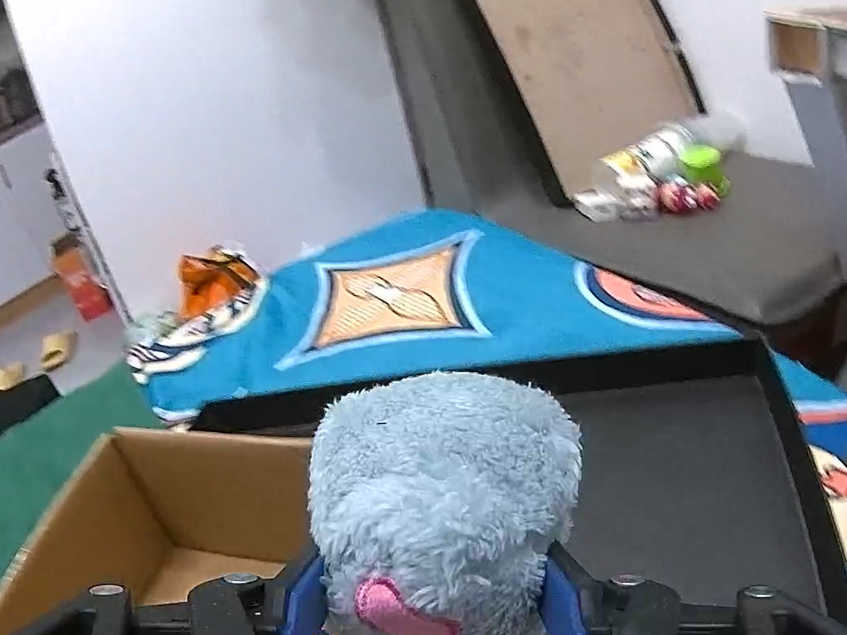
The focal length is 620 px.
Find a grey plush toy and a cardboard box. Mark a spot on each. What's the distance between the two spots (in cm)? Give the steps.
Grey plush toy: pixel (443, 493), depth ≈ 11.1 cm
Cardboard box: pixel (158, 512), depth ≈ 32.6 cm
Difference in the image plane ≈ 16.8 cm
Depth difference = 32.6 − 11.1 = 21.5 cm
Total distance = √(difference in the image plane² + depth difference²) = √(16.8² + 21.5²) = 27.3 cm
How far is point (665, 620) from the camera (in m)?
0.081
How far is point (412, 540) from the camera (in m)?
0.107
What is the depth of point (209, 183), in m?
1.368
